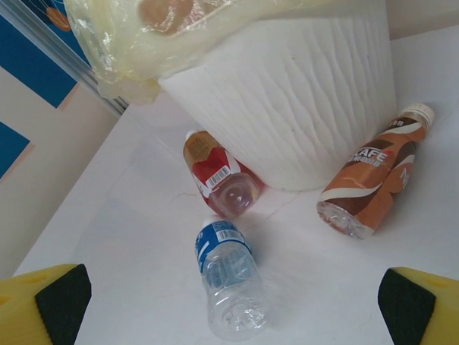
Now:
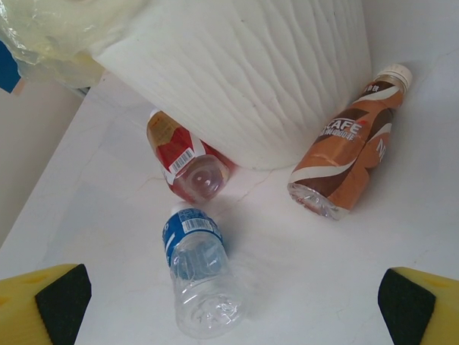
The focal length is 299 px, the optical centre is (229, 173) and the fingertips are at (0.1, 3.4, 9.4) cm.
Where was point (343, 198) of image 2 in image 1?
[368, 218]
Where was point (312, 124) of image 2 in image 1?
[342, 151]
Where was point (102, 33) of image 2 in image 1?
[179, 62]
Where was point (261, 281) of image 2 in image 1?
[285, 294]
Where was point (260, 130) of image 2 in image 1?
[295, 152]
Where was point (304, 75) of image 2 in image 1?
[339, 107]
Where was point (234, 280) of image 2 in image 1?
[263, 287]
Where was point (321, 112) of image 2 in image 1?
[350, 140]
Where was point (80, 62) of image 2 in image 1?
[146, 84]
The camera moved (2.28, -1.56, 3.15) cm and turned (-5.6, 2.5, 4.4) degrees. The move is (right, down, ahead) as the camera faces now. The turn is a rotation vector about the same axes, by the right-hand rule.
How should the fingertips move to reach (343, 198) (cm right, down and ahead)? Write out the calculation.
Same point in image 1: (368, 218)
Lens distortion: small
With the camera's turn undone = (368, 218) rotated by (5.6, -2.5, -4.4) degrees = (353, 178)
Disparity in y = 178 - 198 = -20 px
Pixels from centre = 178 - 173 = 5 px
Depth = (focal length * move down - pixels from centre * move ahead) / disparity = (299 * (-1.56) - 5 * 3.15) / (-20) = (-466.44 - 15.75) / (-20) = -482.19 / (-20) = 24.1 cm
Right of the camera = (x - centre x) * depth / focal length = (343 - 229) * 24.1 / 299 = 9.2 cm
Down from the camera = (y - centre y) * depth / focal length = (198 - 173) * 24.1 / 299 = 2.0 cm
From the fingertips = (right, down, depth) - fingertips = (9.2, 2.0, 24.1) - (0.1, 3.4, 9.4) = (9.1, -1.4, 14.7) cm
Is that point where the fingertips would close? no
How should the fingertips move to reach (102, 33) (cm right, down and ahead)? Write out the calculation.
Same point in image 1: (179, 62)
Lens distortion: small
With the camera's turn undone = (179, 62) rotated by (5.6, -2.5, -4.4) degrees = (153, 31)
Disparity in x = 153 - 102 = 51 px
Pixels from centre = 153 - 229 = -76 px
Depth = (focal length * move right - pixels from centre * move ahead) / disparity = (299 * 2.28 - (-76) * 3.15) / 51 = (681.72 - (-239.4)) / 51 = 921.12 / 51 = 18.1 cm
Right of the camera = (x - centre x) * depth / focal length = (102 - 229) * 18.1 / 299 = -7.7 cm
Down from the camera = (y - centre y) * depth / focal length = (33 - 173) * 18.1 / 299 = -8.5 cm
From the fingertips = (right, down, depth) - fingertips = (-7.7, -8.5, 18.1) - (0.1, 3.4, 9.4) = (-7.8, -11.9, 8.7) cm
Is that point where the fingertips would close? no
